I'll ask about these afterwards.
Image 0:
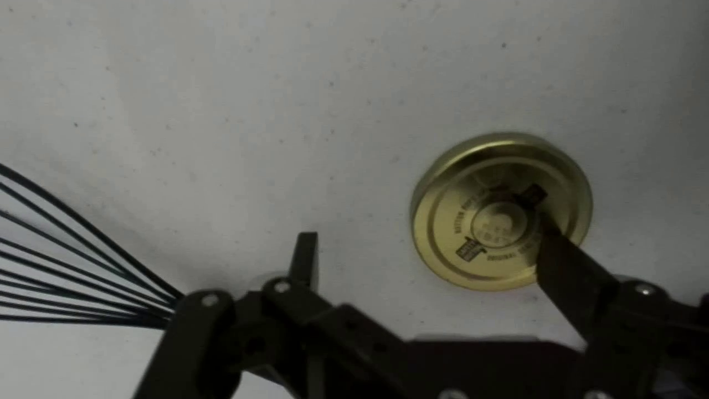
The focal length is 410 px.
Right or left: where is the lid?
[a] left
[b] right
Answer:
[b]
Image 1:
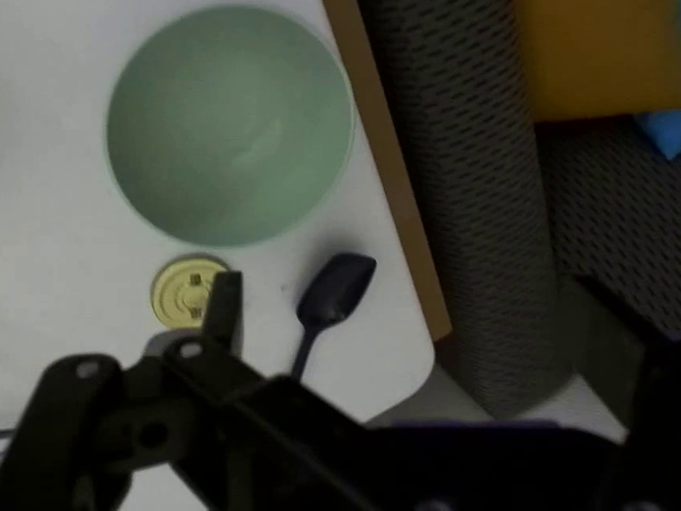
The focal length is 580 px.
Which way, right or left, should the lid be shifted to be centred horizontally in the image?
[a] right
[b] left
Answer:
[a]
